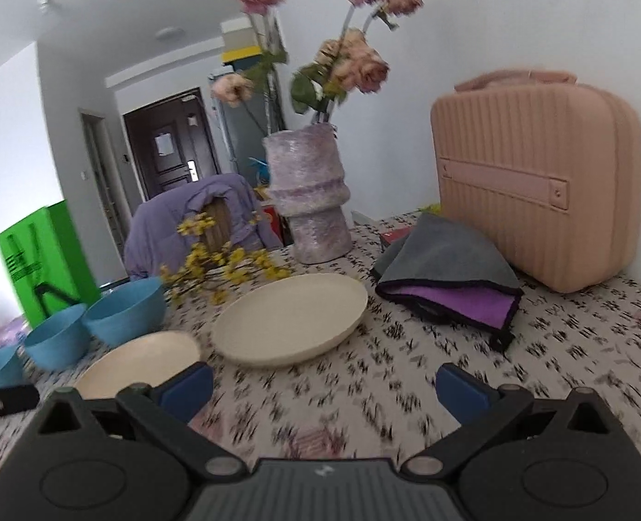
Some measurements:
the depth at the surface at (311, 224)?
Roughly 59.0 cm.
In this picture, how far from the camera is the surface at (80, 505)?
Roughly 3.4 cm.
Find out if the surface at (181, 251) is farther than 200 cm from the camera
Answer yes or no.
No.
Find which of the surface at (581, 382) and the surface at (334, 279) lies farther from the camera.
The surface at (334, 279).
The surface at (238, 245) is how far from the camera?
Roughly 118.6 cm.
